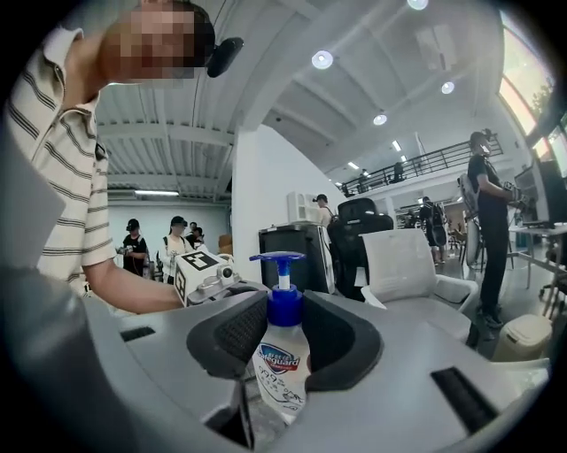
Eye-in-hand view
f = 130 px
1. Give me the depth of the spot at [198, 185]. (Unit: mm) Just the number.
3010
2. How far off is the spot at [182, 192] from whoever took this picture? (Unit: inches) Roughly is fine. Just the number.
133
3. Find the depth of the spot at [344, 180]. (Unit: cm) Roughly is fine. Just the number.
658
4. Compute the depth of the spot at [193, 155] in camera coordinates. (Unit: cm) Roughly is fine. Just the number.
211
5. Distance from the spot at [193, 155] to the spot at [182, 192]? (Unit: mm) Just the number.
1848
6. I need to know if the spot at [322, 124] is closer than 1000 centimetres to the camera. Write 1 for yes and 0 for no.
1
